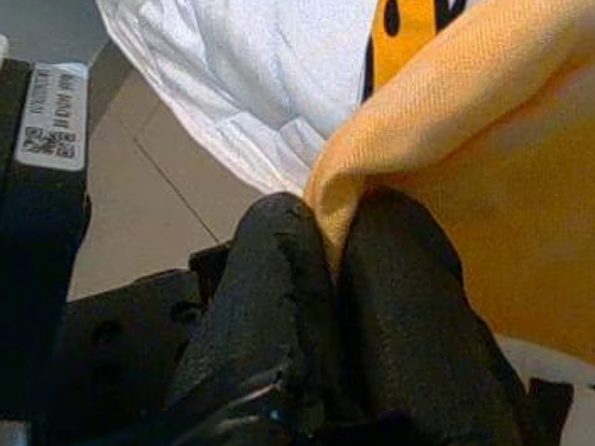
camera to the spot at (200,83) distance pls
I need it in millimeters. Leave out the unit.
492

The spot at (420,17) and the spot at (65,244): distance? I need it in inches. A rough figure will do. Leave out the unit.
6

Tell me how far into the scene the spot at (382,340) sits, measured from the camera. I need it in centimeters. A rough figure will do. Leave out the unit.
7

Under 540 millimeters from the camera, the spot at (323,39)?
yes

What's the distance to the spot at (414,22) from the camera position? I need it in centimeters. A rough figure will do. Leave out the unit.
21

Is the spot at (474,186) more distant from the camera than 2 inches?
yes

